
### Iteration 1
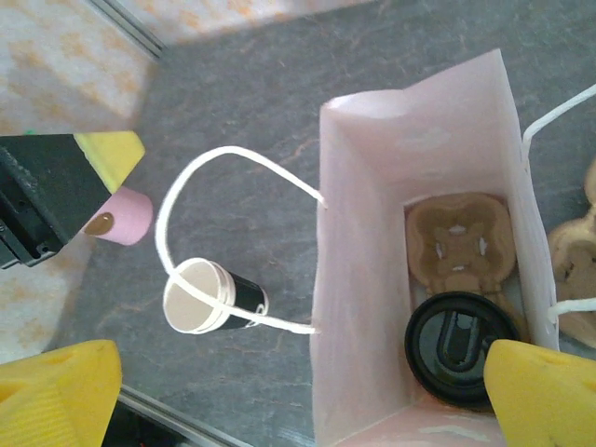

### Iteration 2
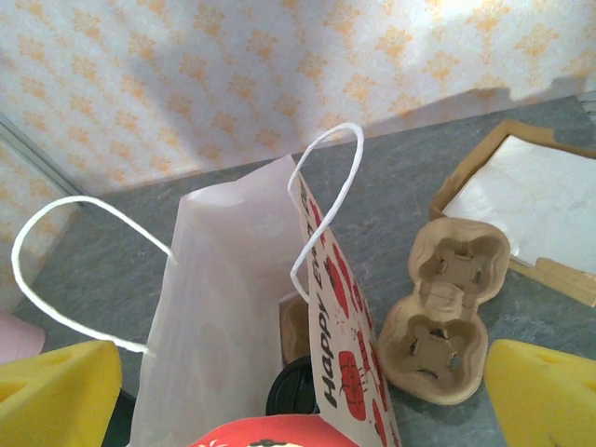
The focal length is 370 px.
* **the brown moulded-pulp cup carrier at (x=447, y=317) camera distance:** 15.7 inches
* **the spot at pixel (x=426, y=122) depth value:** 27.7 inches
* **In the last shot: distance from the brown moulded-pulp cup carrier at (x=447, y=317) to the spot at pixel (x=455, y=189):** 8.3 inches
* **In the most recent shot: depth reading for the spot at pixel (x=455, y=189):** 20.9 inches
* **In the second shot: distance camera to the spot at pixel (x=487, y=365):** 3.7 inches
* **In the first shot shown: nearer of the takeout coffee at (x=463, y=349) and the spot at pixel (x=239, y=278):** the takeout coffee at (x=463, y=349)
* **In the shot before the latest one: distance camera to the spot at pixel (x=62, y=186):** 7.3 inches
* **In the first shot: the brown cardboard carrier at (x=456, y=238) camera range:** 16.7 inches
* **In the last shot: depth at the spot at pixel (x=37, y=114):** 31.6 inches
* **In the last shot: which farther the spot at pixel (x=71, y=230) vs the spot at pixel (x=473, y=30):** the spot at pixel (x=71, y=230)
